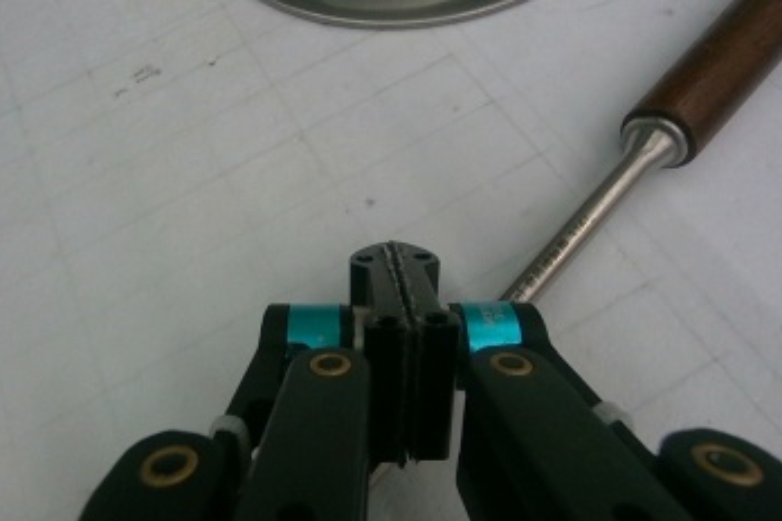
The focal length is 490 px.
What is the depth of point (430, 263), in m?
0.090
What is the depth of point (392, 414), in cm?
7.5
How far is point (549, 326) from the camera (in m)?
0.105
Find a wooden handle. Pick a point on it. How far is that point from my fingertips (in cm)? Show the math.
Where the fingertips would meet: at (377, 297), depth ≈ 11.2 cm
Wooden handle: at (702, 90), depth ≈ 10.6 cm
Ahead = object depth - fingertip depth = 10.6 - 11.2 = -0.6 cm
Right of the fingertips ≈ 7.1 cm
Down from the fingertips ≈ -4.5 cm
Total distance = √(ahead² + right² + down²) = √((-0.6)² + 7.1² + (-4.5)²) = 8.4 cm
